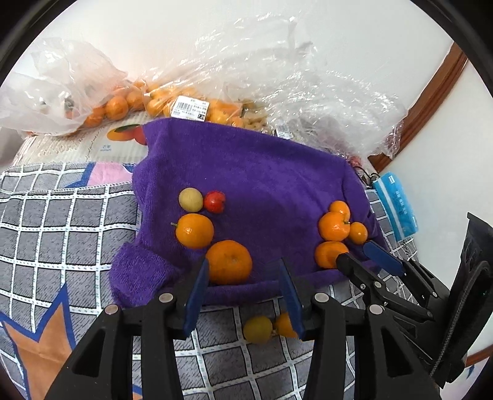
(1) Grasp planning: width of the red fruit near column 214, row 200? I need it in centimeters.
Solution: I'd estimate 2.0 cm.
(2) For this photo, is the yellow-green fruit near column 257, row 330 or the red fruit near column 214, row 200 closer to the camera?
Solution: Going with the yellow-green fruit.
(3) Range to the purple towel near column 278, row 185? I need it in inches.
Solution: Somewhere near 10.1 in.
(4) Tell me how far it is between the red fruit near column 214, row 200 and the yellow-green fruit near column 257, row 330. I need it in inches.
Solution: That's roughly 4.9 in.
